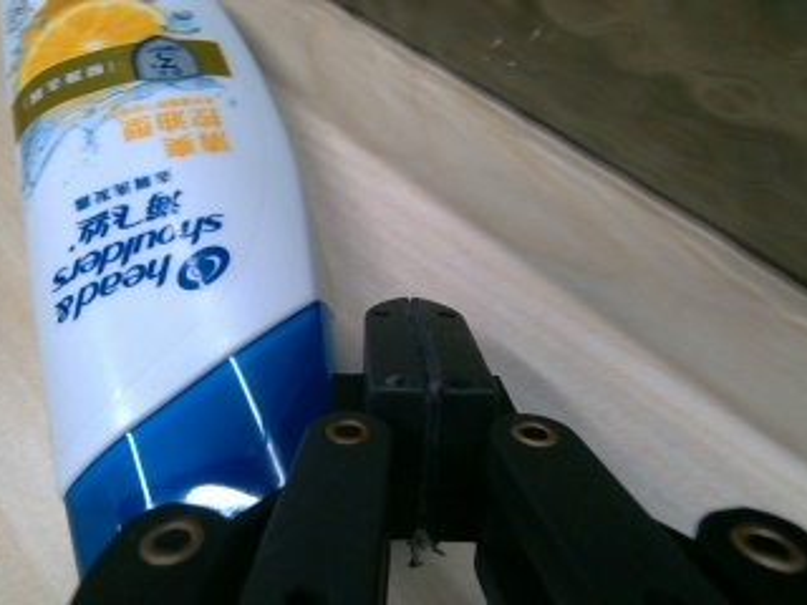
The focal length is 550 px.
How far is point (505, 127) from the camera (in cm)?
14.3
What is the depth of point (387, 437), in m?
0.069
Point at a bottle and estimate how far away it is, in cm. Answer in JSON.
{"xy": [182, 316], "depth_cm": 10.5}
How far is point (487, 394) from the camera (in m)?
0.073
